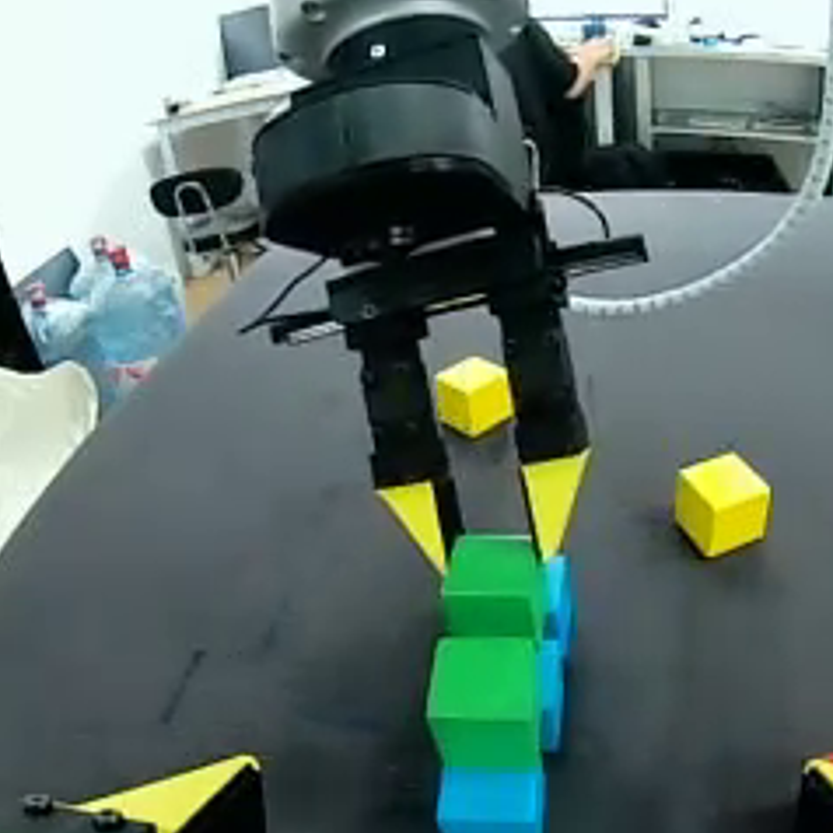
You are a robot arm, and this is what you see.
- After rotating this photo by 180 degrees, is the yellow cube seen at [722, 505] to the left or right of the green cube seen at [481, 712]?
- left
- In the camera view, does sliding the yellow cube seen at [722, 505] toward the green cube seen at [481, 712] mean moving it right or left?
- left
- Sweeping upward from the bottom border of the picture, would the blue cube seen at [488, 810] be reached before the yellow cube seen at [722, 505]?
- yes
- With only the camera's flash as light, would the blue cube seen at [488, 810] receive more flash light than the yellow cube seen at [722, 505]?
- yes
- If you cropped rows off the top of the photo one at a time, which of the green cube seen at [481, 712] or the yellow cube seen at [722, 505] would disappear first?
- the yellow cube
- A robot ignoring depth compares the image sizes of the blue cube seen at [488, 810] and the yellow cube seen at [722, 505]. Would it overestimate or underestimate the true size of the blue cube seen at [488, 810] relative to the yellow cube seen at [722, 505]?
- overestimate
